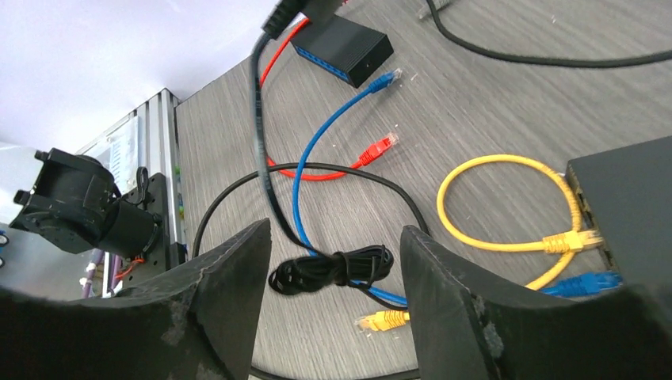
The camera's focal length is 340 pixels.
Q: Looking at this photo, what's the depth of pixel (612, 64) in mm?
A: Roughly 294mm
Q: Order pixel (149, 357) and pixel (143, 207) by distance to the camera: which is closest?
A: Pixel (149, 357)
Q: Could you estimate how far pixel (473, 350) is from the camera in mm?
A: Roughly 69mm
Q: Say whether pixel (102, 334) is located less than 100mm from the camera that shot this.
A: Yes
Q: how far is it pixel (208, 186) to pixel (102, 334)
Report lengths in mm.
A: Roughly 424mm
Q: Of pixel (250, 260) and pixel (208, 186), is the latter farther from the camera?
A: Yes
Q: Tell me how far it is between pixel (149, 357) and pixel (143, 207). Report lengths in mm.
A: Roughly 465mm
